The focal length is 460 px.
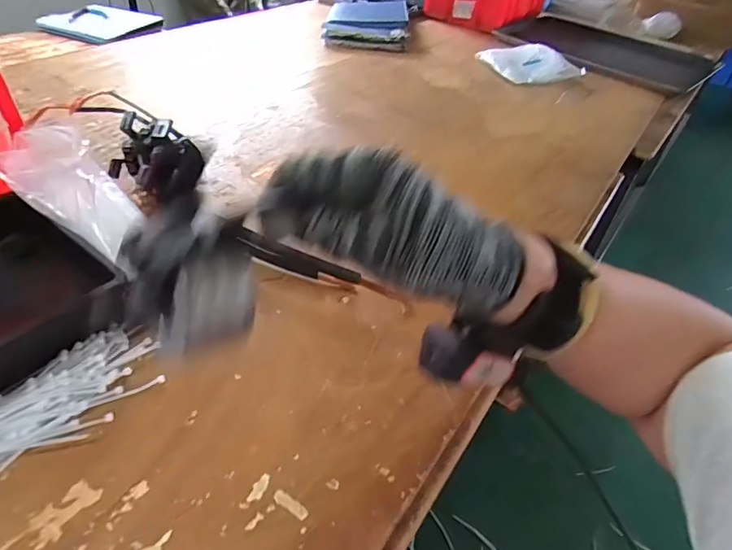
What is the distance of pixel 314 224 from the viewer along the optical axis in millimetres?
227

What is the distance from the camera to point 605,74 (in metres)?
1.139

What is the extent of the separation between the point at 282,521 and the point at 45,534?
18.0cm

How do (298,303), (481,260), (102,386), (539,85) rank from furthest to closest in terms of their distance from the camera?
(539,85) → (298,303) → (102,386) → (481,260)

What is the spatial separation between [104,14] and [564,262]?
1.674 meters

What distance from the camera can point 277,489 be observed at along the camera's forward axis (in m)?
0.394

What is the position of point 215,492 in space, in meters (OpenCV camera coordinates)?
(-0.127, 0.183, 0.389)

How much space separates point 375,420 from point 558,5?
6.145 ft

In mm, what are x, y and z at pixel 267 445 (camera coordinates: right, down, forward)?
(-89, 155, 423)

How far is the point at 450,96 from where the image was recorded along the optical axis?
3.329 feet

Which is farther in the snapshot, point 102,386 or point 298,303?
point 298,303

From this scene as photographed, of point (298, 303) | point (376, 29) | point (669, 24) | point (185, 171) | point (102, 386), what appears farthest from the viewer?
point (669, 24)

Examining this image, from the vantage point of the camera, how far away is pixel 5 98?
0.591 meters

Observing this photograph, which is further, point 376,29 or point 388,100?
point 376,29

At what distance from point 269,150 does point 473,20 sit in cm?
99.1

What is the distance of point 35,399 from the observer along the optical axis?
426 millimetres

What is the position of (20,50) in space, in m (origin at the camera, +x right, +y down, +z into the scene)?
(-0.926, -0.601, 1.243)

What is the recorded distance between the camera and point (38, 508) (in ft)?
1.210

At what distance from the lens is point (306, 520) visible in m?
0.379

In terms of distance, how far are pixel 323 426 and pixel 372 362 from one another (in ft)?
0.296

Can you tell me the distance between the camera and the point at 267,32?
1.366 metres

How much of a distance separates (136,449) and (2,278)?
295 millimetres

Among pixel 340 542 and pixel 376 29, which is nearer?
pixel 340 542
